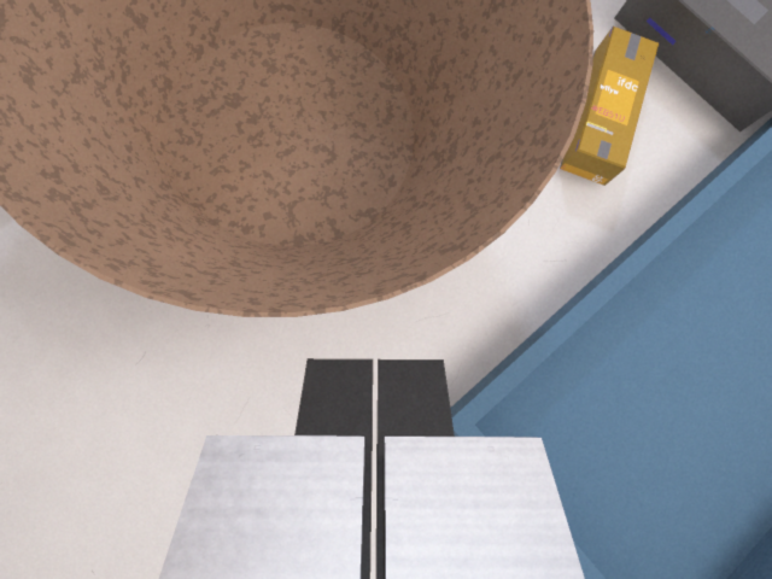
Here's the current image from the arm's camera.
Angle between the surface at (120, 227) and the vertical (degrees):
28
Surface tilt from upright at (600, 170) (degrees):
0
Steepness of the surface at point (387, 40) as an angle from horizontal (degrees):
61
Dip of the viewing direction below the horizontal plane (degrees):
76
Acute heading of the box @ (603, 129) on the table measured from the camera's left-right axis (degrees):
71
